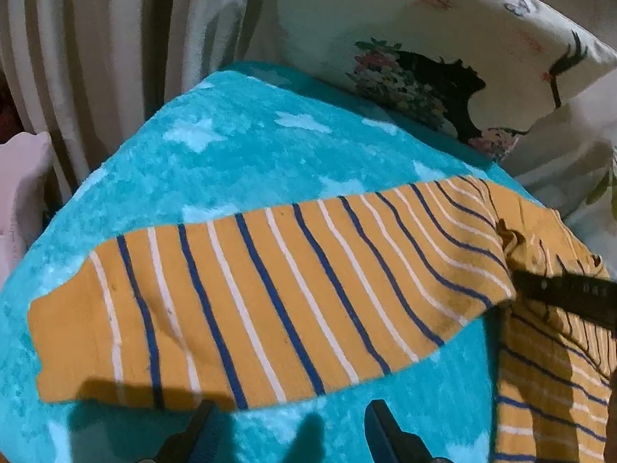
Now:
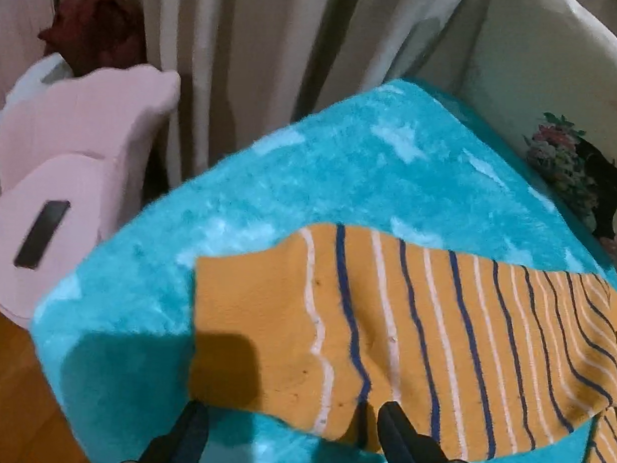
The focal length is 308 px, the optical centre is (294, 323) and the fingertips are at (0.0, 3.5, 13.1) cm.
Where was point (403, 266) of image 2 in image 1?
[183, 245]
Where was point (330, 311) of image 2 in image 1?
[126, 306]
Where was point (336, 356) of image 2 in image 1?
[133, 340]
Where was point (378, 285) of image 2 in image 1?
[155, 270]
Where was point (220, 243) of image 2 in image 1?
[50, 283]
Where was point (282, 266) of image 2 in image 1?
[82, 285]
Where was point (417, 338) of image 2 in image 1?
[199, 301]
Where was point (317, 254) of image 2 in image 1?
[105, 266]
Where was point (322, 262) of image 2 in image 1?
[111, 270]
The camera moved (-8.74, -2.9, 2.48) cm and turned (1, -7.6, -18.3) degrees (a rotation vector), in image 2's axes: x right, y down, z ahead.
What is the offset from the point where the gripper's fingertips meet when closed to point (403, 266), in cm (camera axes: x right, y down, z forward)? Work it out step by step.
Match in image 1: (183, 245)
Lens distortion: too large to triangulate
Estimated depth ≈ 16.1 cm
Right of the camera ≈ 6.0 cm
Down from the camera ≈ -3.2 cm
From the fingertips = (right, down, depth) − fingertips = (6.0, -3.2, 16.1) − (0.0, 3.5, 13.1) = (6.0, -6.7, 3.0) cm
Would closing now pinch that exact spot? no
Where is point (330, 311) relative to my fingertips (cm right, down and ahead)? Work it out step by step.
Match in image 1: (126, 306)
Lens distortion: too large to triangulate
Estimated depth ≈ 14.5 cm
Right of the camera = (x − centre x) × depth ÷ focal length = (330 − 294) × 14.5 ÷ 308 = 1.7 cm
Down from the camera = (y − centre y) × depth ÷ focal length = (311 − 323) × 14.5 ÷ 308 = -0.6 cm
From the fingertips = (right, down, depth) − fingertips = (1.7, -0.6, 14.5) − (0.0, 3.5, 13.1) = (1.7, -4.1, 1.4) cm
Would closing now pinch that exact spot? no
